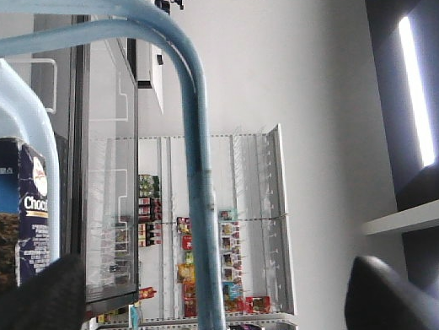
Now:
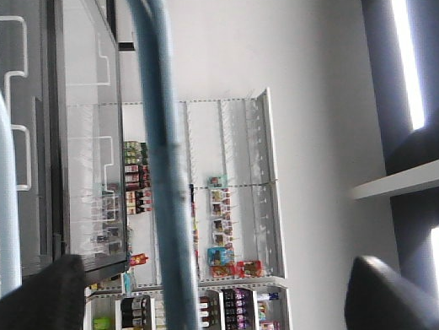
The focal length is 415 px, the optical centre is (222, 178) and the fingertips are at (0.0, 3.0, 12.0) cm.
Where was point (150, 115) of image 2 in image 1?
[189, 146]
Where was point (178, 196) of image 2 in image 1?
[208, 207]
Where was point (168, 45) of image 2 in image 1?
[204, 92]
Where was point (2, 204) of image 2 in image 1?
[52, 222]
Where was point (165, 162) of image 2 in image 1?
[199, 184]
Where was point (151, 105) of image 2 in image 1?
[189, 138]
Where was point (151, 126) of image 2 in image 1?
[189, 155]
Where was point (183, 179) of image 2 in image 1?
[212, 195]
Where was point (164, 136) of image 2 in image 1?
[199, 163]
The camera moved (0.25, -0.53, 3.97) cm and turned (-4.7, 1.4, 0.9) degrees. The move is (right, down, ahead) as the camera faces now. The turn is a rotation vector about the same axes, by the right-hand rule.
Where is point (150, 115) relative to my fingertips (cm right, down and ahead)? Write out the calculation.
In image 1: (189, 146)
Lens distortion: small
Corrected for the turn = (189, 146) rotated by (4.7, -1.4, -0.9) degrees = (178, 112)
Shift in x = 178 - 150 = 28 px
Pixels from centre = 178 - 222 = -44 px
Depth = (focal length * move right - pixels from centre * move ahead) / shift = (415 * 0.25 - (-44) * 3.97) / 28 = (103.75 - (-174.68)) / 28 = 278.43 / 28 = 9.9 cm
Right of the camera = (x - centre x) * depth / focal length = (150 - 222) * 9.9 / 415 = -1.7 cm
Down from the camera = (y - centre y) * depth / focal length = (115 - 178) * 9.9 / 415 = -1.5 cm
Offset = (right, down, depth) - fingertips = (-1.7, -1.5, 9.9) - (0.0, 3.0, 12.0) = (-1.7, -4.5, -2.1) cm
Between the fingers? no
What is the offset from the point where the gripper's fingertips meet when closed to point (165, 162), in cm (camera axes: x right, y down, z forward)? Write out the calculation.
In image 1: (199, 184)
Lens distortion: small
Corrected for the turn = (199, 184) rotated by (4.7, -1.4, -0.9) degrees = (189, 150)
Shift in x = 189 - 165 = 24 px
Pixels from centre = 189 - 222 = -33 px
Depth = (focal length * move right - pixels from centre * move ahead) / shift = (415 * 0.25 - (-33) * 3.97) / 24 = (103.75 - (-131.01)) / 24 = 234.76 / 24 = 9.8 cm
Right of the camera = (x - centre x) * depth / focal length = (165 - 222) * 9.8 / 415 = -1.3 cm
Down from the camera = (y - centre y) * depth / focal length = (162 - 178) * 9.8 / 415 = -0.4 cm
Offset = (right, down, depth) - fingertips = (-1.3, -0.4, 9.8) - (0.0, 3.0, 12.0) = (-1.3, -3.4, -2.2) cm
Between the fingers? no
